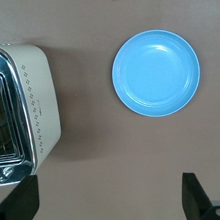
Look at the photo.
Q1. would 30 cm of forward travel leave the gripper short of the blue plate @ (155, 72)
Answer yes or no.
A1. Yes.

Q2. Sideways adjustment for the blue plate @ (155, 72) (cm)? No need to be exact. Tell me briefly.
A2. Approximately 7 cm to the right.

Q3. Check the wrist cam and decide if the hand goes up or down to aim at the blue plate @ (155, 72). Tell me briefly.
A3. Up, in its own frame.

